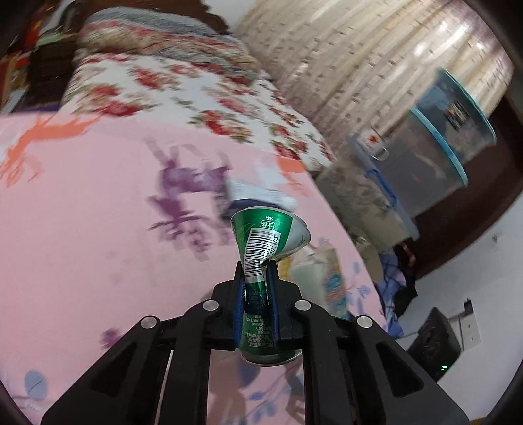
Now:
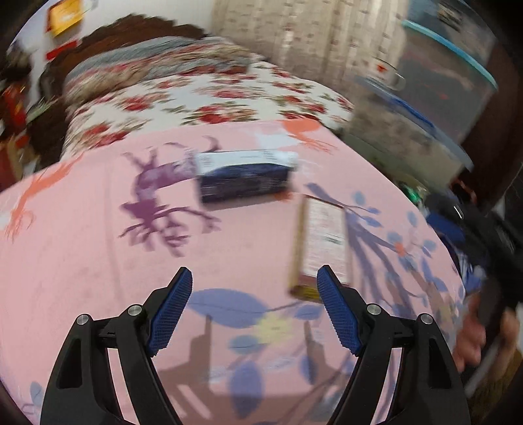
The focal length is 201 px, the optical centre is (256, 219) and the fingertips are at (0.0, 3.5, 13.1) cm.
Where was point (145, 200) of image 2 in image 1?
[172, 200]
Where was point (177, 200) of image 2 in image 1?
[199, 208]
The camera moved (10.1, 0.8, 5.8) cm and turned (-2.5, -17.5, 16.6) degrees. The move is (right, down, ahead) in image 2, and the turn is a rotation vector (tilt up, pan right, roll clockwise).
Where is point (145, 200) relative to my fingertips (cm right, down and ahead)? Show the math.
Match in image 1: (172, 200)
Lens distortion: too large to triangulate
Depth ~ 22.4 cm
Right of the camera ~ -13.9 cm
Down from the camera ~ -2.4 cm
From the fingertips = (right, down, depth) - fingertips = (-13.9, -2.4, 22.4) - (0.0, 3.5, 13.1) = (-13.9, -5.9, 9.3) cm
Between the fingers? no
